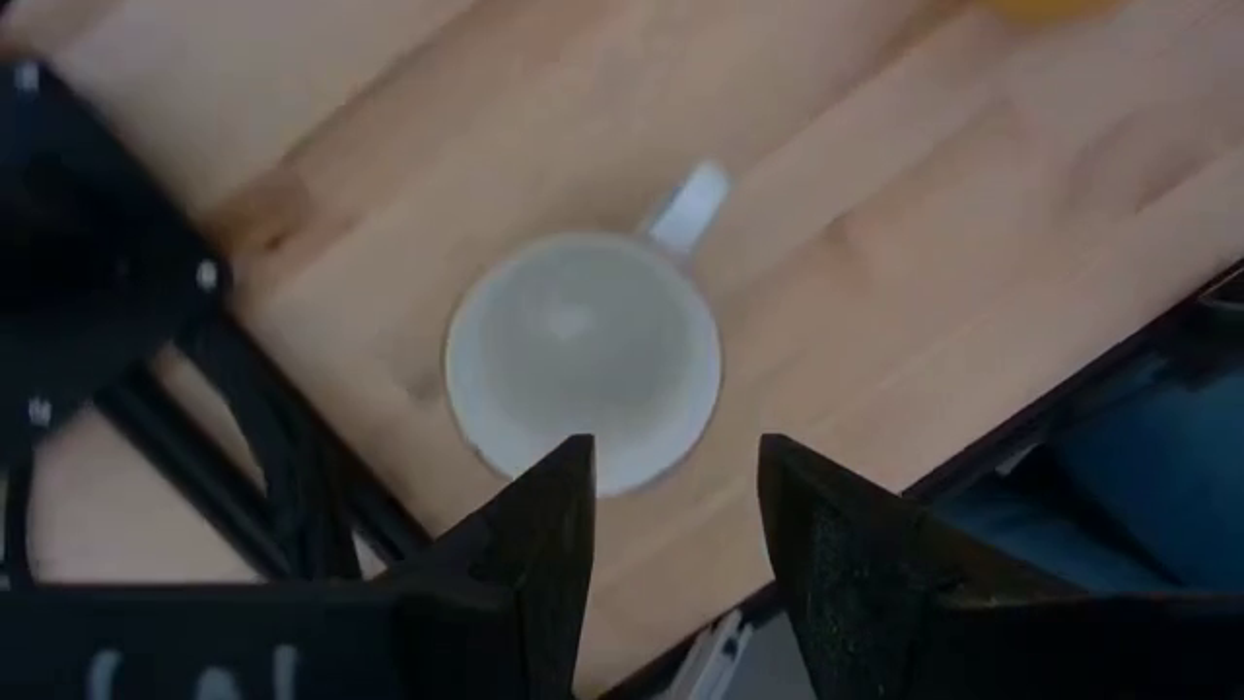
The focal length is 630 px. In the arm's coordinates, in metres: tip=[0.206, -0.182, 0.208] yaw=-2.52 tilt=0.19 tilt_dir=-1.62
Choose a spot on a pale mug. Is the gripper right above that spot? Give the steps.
Pale mug: at (584, 358)
Where the gripper would land: (621, 354)
Gap right in the picture ≈ -0.012 m
Gap up in the picture ≈ -0.001 m
Picture right, in the arm's axes = (cos(yaw), sin(yaw)) = (cos(-2.52), sin(-2.52)) = (-0.813, -0.582)
Picture up, in the arm's axes = (-sin(yaw), cos(yaw)) = (0.582, -0.813)
Move = gap right × picture right + gap up × picture up = -0.012 × (-0.813, -0.582) + (-0.001) × (0.582, -0.813) = (0.009, 0.008) m
Goal = tip + move = (0.206, -0.182) + (0.009, 0.008) = (0.215, -0.174) m
Length of the move = √(0.009² + 0.008²) = 0.012 m
Lined up (within 0.02 m)? 0.012 < 0.02, so yes
